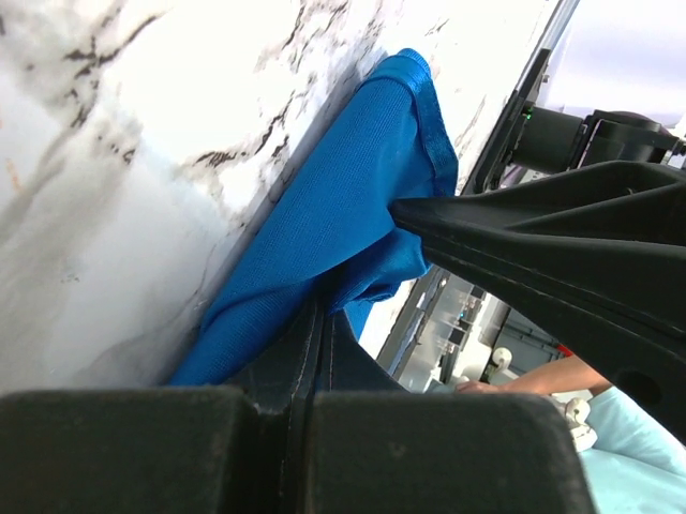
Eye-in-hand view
[request] What distance is the spot at pixel <319, 166> from the camera at? Measure in cm.
[reply] The spot at pixel <319, 166> sits about 10.9 cm away.
[request] What distance is the spot at pixel <0, 392> from the camera at? Measure in cm.
[reply] The spot at pixel <0, 392> sits about 6.2 cm away.
[request] What distance is the spot at pixel <419, 17> from the camera at? Measure in cm.
[reply] The spot at pixel <419, 17> sits about 14.3 cm away.
